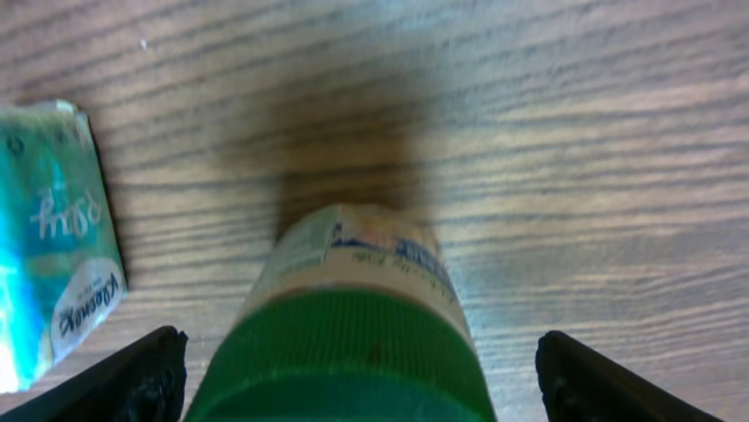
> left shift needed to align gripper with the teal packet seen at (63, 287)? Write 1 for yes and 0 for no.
1
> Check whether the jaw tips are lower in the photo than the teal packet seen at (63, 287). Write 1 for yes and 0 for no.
1.
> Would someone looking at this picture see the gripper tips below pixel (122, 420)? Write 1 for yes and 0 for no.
0.
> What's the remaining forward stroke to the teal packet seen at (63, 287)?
Around 19 millimeters to go.
